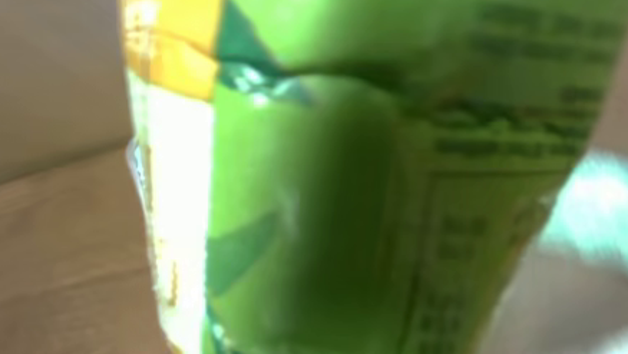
camera range to point (19, 235)	0.615m
point (122, 273) → point (91, 79) length	0.226m
point (69, 75) camera depth	0.460m
front-most of point (3, 201), point (91, 79)	Point (91, 79)
shallower of point (5, 192) and point (55, 78)	Point (55, 78)
